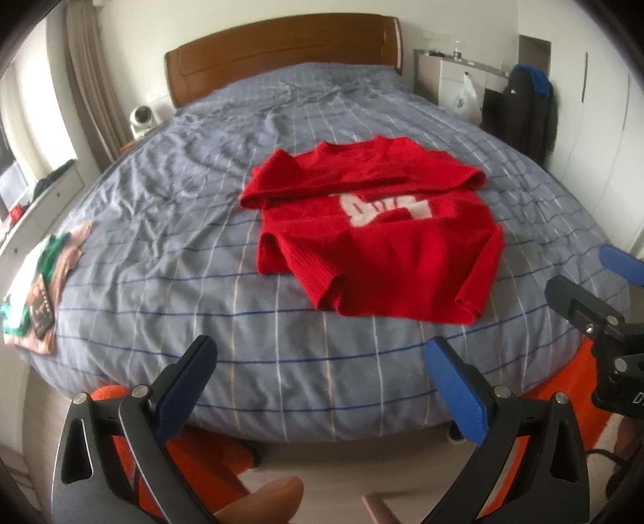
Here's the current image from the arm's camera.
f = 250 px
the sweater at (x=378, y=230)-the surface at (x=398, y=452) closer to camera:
The sweater at (x=378, y=230)
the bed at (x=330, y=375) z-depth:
228 mm
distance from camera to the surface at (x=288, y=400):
222 mm
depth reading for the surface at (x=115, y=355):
227 mm
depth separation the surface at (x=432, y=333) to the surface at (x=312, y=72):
936 mm
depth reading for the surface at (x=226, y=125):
809 mm
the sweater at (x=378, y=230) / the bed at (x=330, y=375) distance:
163 mm
